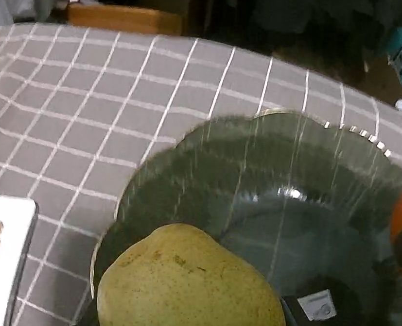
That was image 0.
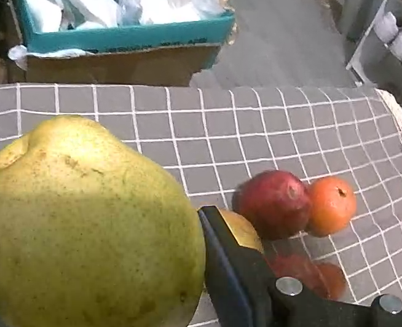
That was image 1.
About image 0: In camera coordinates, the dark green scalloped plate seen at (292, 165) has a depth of 225 mm.
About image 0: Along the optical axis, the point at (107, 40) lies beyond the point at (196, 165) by 85 mm.
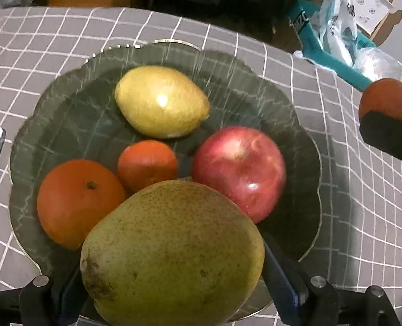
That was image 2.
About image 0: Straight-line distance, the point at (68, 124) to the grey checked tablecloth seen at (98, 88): 49 mm.
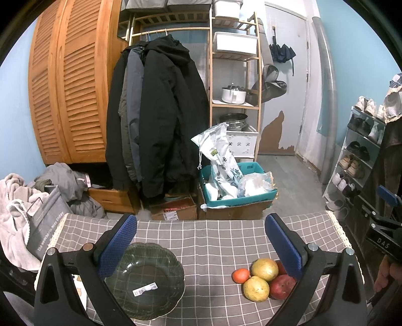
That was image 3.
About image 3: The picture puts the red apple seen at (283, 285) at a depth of 263 mm.
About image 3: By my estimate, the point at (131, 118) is 579 mm from the camera.
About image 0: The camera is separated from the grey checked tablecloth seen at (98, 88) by 280 mm.
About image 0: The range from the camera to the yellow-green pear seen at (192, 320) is 72 mm.
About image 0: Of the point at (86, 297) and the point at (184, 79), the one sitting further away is the point at (184, 79).
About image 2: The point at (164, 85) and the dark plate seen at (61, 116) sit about 95 mm from each other.
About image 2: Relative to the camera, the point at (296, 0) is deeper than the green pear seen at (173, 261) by 388 mm.
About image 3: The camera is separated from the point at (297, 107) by 1522 mm.
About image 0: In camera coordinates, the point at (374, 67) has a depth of 557 mm.
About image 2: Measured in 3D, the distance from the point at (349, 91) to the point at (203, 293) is 369 mm.
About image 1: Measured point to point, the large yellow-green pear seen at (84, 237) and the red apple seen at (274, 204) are 298 mm apart.
